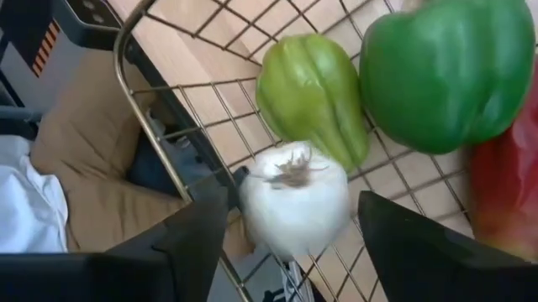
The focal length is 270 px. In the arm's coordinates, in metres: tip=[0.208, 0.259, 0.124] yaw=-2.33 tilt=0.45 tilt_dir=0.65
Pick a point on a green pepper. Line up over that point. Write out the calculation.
Green pepper: at (447, 53)
Going straight down, the gripper lands at: (342, 147)
Error right in the image ≈ 0.048 m
Error up in the image ≈ 0.057 m
Image right, in the arm's axes = (cos(yaw), sin(yaw)) = (cos(-2.33), sin(-2.33)) = (-0.688, -0.725)
Image up, in the arm's axes = (-sin(yaw), cos(yaw)) = (0.725, -0.688)
Move = error right * image right + error up * image up = 0.048 * (-0.688, -0.725) + 0.057 * (0.725, -0.688) = (0.008, -0.074) m
New position = tip + move = (0.208, 0.259) + (0.008, -0.074) = (0.216, 0.185) m
Distance to move = sqrt(0.008^2 + (-0.074)^2) = 0.074 m
Lined up already (within 0.02 m)? 0.074 >= 0.02, so no
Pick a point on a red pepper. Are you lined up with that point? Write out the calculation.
Red pepper: at (503, 212)
Going straight down, the gripper lands at: (342, 147)
Error right in the image ≈ 0.096 m
Error up in the image ≈ -0.032 m
Image right, in the arm's axes = (cos(yaw), sin(yaw)) = (cos(-2.33), sin(-2.33)) = (-0.688, -0.725)
Image up, in the arm's axes = (-sin(yaw), cos(yaw)) = (0.725, -0.688)
Move = error right * image right + error up * image up = 0.096 * (-0.688, -0.725) + (-0.032) * (0.725, -0.688) = (-0.089, -0.048) m
New position = tip + move = (0.208, 0.259) + (-0.089, -0.048) = (0.119, 0.211) m
Distance to move = sqrt((-0.089)^2 + (-0.048)^2) = 0.101 m
Lined up (within 0.02 m)? 0.101 >= 0.02, so no
